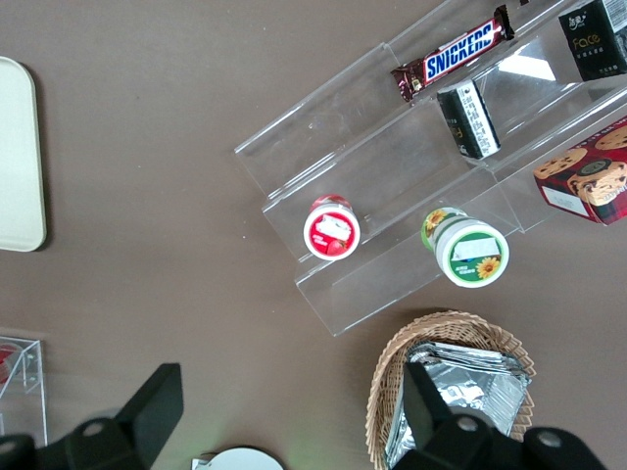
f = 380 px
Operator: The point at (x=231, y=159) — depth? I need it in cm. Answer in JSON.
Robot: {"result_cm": 52.1}
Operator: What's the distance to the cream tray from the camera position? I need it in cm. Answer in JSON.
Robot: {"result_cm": 52.5}
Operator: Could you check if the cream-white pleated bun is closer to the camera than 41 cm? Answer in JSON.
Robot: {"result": null}
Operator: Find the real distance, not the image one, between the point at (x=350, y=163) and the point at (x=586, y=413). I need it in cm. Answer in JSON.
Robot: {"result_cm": 56.6}
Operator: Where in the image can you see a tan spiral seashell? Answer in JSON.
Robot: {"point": null}
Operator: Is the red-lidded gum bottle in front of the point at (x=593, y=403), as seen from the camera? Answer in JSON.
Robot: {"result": true}
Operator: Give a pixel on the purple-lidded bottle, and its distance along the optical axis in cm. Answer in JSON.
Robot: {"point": null, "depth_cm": null}
